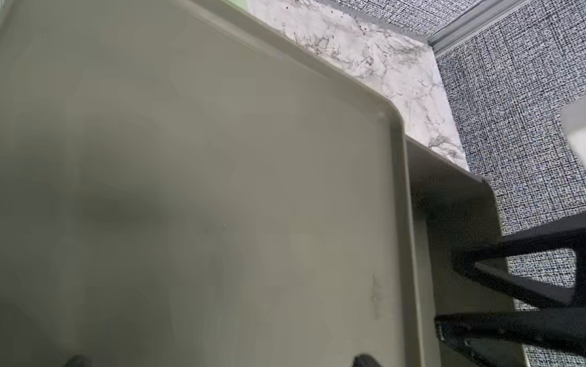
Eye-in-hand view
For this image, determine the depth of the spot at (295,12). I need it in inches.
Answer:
21.6
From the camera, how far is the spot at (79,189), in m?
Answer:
0.098
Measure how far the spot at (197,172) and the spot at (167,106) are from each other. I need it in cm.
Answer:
2.6
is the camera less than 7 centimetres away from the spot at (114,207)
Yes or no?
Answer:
No
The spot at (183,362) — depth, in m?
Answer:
0.107
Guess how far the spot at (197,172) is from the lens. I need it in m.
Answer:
0.128
